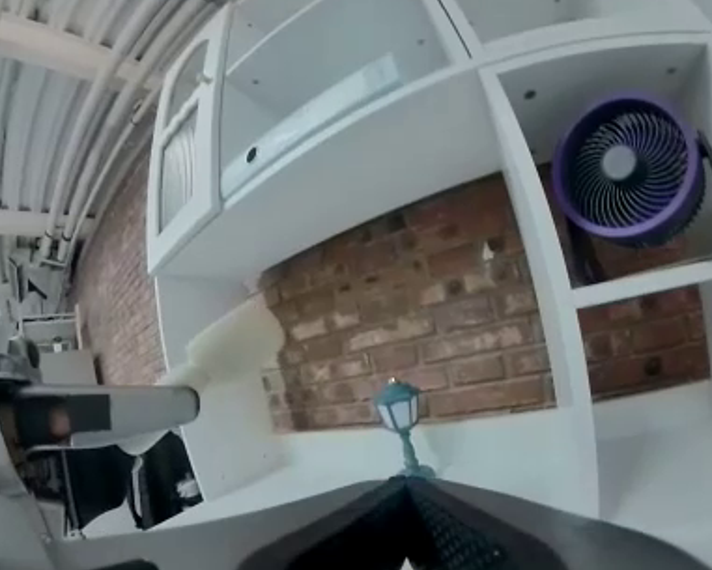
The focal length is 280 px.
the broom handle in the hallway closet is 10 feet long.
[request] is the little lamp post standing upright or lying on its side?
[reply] it's standing upright.
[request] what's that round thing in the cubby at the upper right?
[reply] it's a purple fan with dark blades.
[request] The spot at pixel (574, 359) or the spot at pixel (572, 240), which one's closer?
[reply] the spot at pixel (574, 359)
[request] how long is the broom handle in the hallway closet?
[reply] the broom handle is 10 feet long.
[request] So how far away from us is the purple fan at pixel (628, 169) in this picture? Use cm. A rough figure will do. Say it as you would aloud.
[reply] nineteen centimetres
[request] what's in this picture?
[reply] a wide, tilted view of white shelving against a brick wall, with a purple fan, a small teal lamp post and a dark gripper at the bottom edge.
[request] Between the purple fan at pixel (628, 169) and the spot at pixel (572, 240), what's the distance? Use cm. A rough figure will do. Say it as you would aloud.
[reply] ten centimetres
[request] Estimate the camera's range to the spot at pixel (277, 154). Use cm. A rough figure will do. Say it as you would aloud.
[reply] forty centimetres
